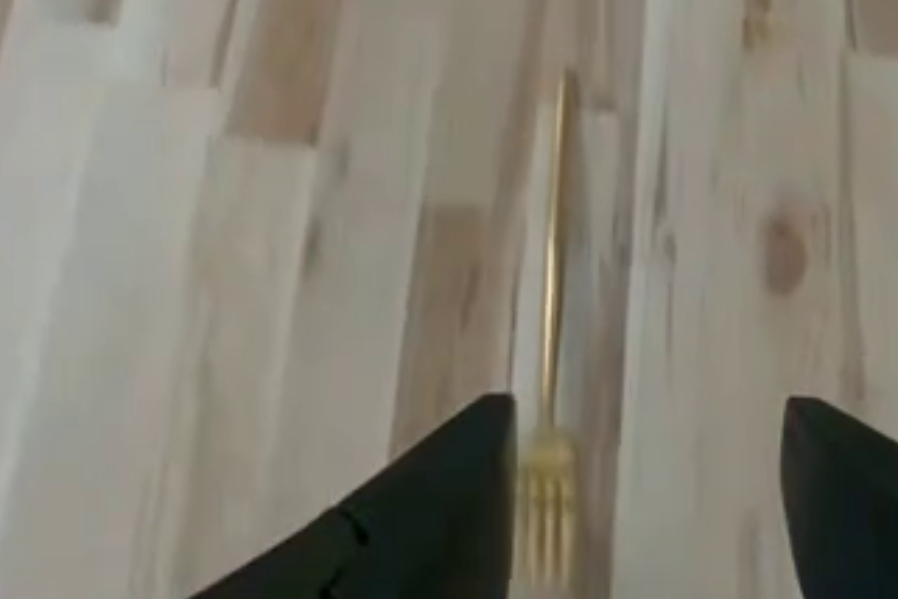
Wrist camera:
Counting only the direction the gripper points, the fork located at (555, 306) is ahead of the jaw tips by 24.7 cm.
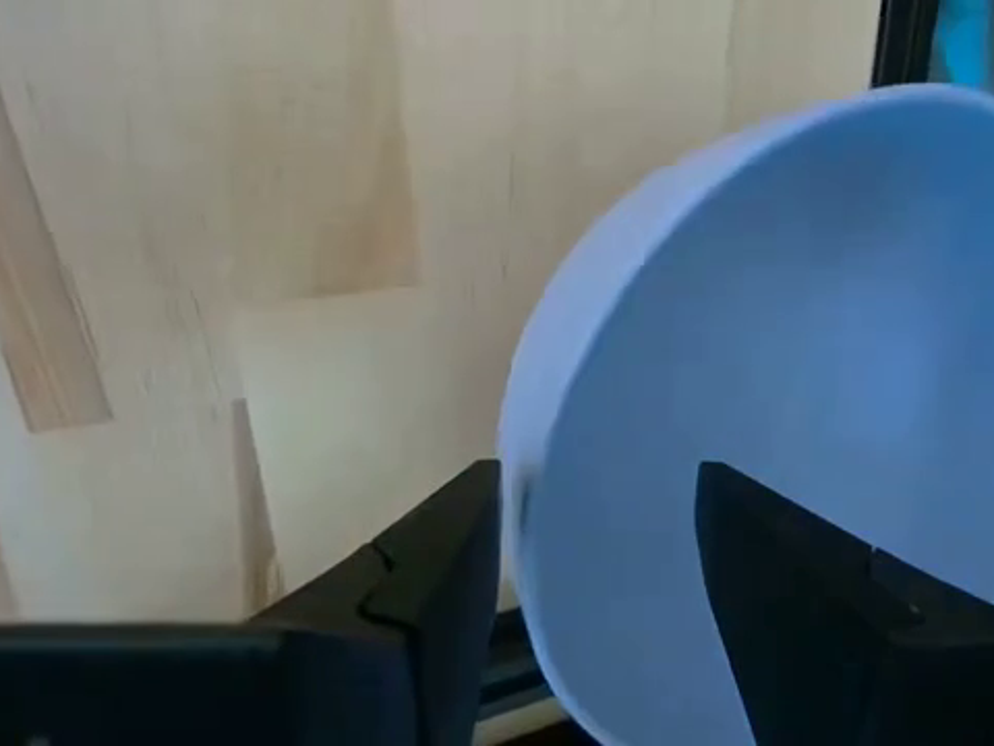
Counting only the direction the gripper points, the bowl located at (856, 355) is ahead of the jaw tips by 6.3 cm.
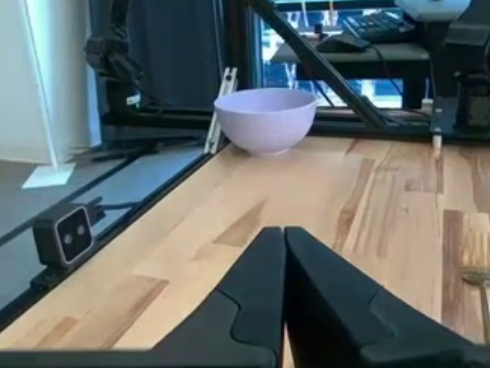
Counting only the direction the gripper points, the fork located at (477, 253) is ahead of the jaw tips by 28.9 cm.
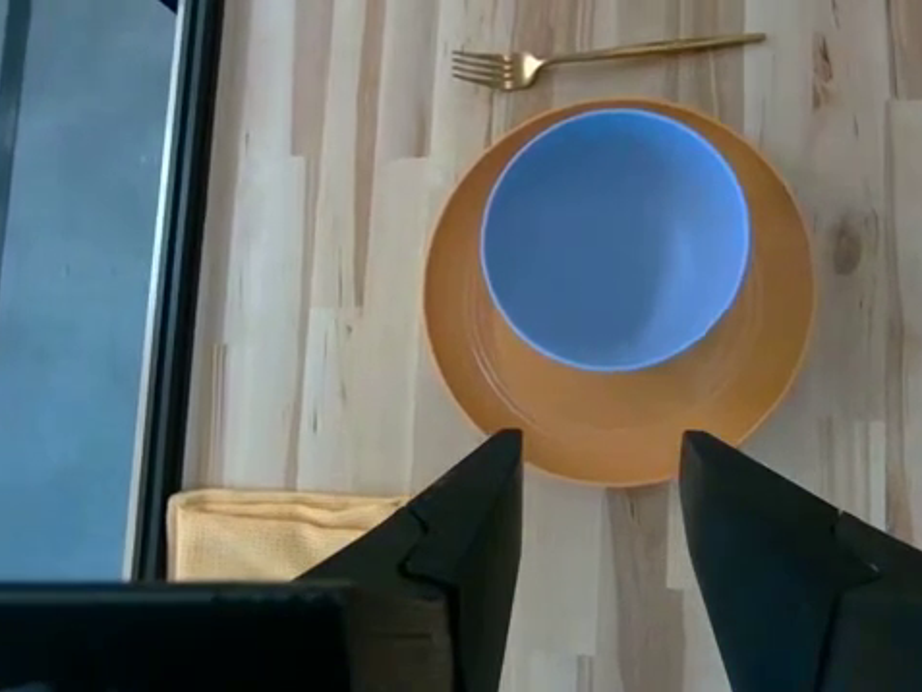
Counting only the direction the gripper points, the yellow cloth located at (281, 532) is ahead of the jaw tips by 26.8 cm.
